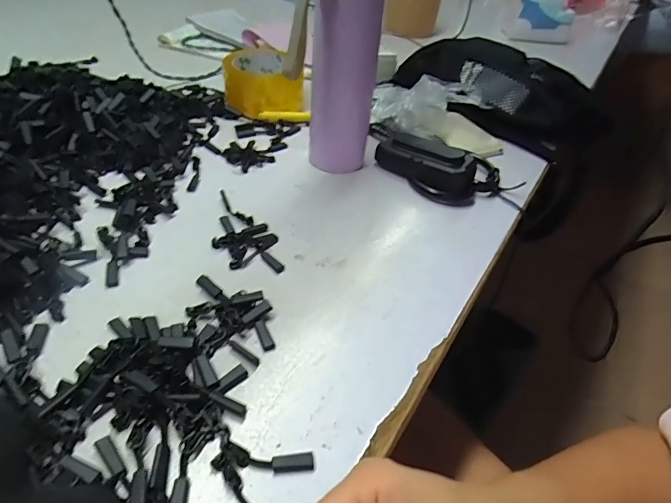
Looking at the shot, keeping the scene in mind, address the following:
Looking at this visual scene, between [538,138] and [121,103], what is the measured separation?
1.627 ft

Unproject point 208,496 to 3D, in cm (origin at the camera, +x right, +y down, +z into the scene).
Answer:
(-6.8, 13.2, 23.2)

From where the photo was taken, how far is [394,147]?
46.2 centimetres

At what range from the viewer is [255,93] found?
1.751 ft

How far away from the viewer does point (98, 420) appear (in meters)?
0.256

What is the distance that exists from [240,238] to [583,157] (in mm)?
487

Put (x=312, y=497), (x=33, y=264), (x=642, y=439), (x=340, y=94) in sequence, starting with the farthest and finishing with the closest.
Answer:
(x=340, y=94) → (x=33, y=264) → (x=642, y=439) → (x=312, y=497)

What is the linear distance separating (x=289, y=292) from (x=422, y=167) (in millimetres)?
208

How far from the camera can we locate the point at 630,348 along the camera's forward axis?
1.723 metres

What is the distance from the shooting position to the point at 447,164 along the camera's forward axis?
1.452 feet

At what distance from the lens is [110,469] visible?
234 mm

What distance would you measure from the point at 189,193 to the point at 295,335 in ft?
0.656

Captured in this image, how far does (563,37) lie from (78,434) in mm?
1086

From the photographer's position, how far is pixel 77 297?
321mm

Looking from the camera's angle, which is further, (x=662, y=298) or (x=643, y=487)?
(x=662, y=298)

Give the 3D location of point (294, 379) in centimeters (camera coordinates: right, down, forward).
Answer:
(-2.7, 8.6, 28.8)

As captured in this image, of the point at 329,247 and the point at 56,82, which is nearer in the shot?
the point at 329,247

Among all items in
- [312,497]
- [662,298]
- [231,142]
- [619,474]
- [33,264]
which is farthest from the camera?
[662,298]

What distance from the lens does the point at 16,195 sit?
0.378 metres

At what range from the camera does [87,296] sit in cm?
32.3

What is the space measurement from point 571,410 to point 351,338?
1.466ft

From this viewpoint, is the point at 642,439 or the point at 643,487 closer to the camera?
the point at 643,487

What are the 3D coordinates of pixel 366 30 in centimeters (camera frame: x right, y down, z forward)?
(2.8, -19.9, 38.5)
